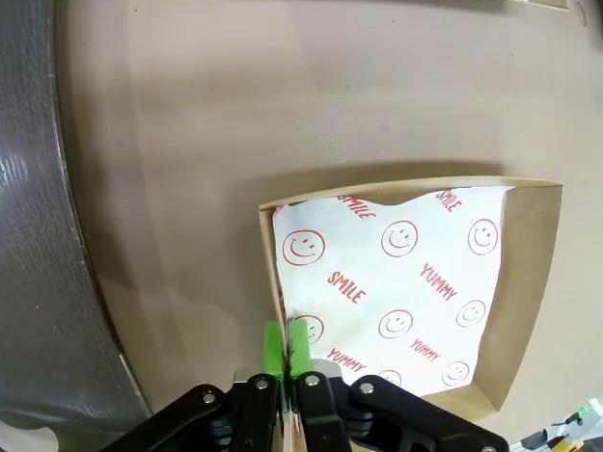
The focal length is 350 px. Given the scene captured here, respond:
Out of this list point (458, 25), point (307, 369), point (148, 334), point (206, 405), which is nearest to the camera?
point (206, 405)

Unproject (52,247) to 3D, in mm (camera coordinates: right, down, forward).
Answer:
(-114, 9, 132)

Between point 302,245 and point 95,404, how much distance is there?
0.532 ft

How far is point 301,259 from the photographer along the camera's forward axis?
14.5cm

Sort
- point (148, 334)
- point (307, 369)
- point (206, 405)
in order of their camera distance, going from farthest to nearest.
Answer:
point (148, 334), point (307, 369), point (206, 405)

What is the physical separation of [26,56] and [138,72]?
0.055m

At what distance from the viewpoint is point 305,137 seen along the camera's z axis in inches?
5.52

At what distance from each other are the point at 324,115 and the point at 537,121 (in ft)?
0.387

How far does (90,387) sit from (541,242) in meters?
0.252

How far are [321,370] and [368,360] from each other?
6.5 centimetres

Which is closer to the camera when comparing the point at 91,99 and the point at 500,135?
the point at 91,99

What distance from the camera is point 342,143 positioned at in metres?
0.143

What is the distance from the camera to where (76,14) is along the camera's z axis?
4.24 inches

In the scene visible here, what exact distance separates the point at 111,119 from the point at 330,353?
0.482 ft

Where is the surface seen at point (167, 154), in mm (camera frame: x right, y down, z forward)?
(-55, -30, 135)

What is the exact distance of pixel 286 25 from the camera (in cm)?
12.4

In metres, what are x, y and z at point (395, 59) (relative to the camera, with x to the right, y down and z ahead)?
(0.040, -0.071, 0.134)

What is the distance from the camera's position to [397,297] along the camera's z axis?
0.158 m

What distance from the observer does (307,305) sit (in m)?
0.152

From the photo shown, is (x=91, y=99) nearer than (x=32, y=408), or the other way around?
(x=91, y=99)

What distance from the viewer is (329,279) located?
0.490 feet

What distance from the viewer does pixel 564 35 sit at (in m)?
0.137

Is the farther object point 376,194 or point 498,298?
point 498,298
